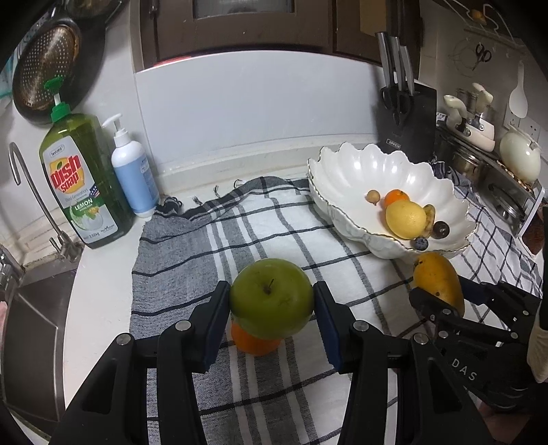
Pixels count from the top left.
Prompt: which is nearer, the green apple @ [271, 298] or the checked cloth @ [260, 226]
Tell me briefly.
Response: The green apple is nearer.

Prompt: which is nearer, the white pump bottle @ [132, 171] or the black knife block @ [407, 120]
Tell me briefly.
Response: The white pump bottle is nearer.

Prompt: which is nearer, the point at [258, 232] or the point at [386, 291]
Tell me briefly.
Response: The point at [386, 291] is nearer.

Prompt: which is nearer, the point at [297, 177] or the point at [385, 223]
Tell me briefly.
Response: The point at [385, 223] is nearer.

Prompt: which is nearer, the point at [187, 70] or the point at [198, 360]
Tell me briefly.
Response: The point at [198, 360] is nearer.

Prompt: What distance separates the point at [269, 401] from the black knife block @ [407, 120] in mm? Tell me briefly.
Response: Somewhere around 520 mm.

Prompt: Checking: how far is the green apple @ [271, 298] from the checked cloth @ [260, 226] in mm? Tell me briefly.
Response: Just about 209 mm.

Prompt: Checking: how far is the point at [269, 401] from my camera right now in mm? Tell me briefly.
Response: I'd estimate 143 mm.

